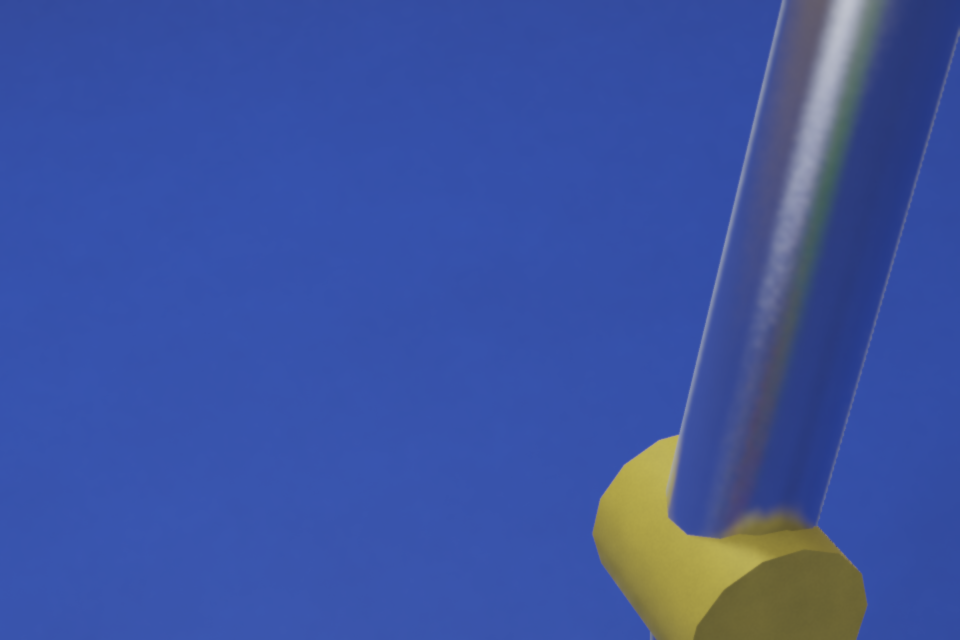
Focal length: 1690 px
From this vantage point, how far off is the point at (744, 637)?
1. 0.469 m
2. 0.314 m
1

From this vantage point, how far off is the point at (826, 308)?
1. 0.856 m
2. 0.435 m
3. 1.685 m
2

From this vantage point, how far off is the point at (251, 58)?
1. 0.797 m
2. 1.183 m
3. 0.538 m
2

From this vantage point, how far off is the point at (67, 64)?
1. 1.915 m
2. 1.193 m
2

